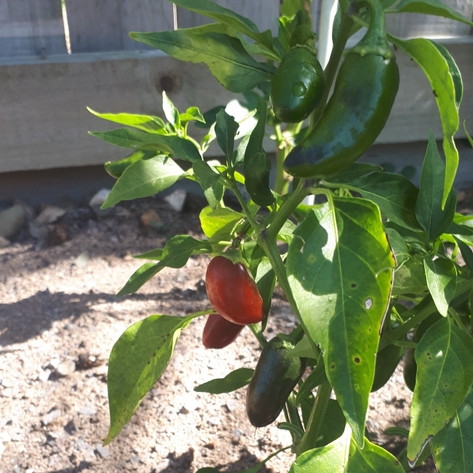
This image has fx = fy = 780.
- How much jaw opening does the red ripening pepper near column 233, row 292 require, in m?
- 0.028 metres
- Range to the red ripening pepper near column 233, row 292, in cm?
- 45.8 centimetres
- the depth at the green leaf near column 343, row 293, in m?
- 0.363 metres
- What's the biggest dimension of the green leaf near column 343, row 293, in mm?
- 115 millimetres
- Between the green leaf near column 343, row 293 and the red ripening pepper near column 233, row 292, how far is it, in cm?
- 10.8 centimetres
